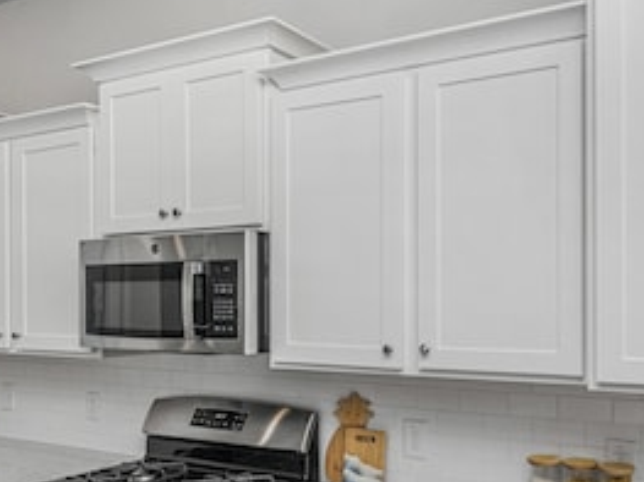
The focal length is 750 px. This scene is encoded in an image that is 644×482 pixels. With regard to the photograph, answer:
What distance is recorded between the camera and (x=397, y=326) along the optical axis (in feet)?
6.92

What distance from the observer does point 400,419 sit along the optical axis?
7.99 feet

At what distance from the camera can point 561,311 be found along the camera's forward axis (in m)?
1.82

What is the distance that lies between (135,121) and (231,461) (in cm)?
125

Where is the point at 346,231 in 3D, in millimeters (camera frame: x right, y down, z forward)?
(79, -22, 2231)

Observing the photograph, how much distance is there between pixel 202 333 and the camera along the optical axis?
245 cm

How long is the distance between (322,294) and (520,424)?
73 centimetres

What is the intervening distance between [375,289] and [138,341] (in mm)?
937

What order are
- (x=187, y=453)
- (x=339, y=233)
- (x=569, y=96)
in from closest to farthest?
1. (x=569, y=96)
2. (x=339, y=233)
3. (x=187, y=453)

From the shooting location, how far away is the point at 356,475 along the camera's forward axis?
7.92 ft

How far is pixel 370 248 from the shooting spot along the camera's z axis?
218cm

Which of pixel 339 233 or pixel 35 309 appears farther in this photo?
pixel 35 309

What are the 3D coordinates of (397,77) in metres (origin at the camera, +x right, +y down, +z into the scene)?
(0.22, -0.46, 2.16)

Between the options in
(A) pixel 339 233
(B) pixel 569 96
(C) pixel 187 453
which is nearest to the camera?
(B) pixel 569 96

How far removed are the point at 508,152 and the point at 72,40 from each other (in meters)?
2.40

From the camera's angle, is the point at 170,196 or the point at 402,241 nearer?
the point at 402,241

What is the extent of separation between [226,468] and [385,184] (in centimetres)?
124

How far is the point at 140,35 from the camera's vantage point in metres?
3.36

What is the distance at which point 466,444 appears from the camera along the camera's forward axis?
229 centimetres

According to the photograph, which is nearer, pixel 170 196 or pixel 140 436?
pixel 170 196

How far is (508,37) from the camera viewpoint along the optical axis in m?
1.97

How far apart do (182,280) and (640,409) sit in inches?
58.4

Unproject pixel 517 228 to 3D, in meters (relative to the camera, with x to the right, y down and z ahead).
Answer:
(0.51, -0.03, 1.91)
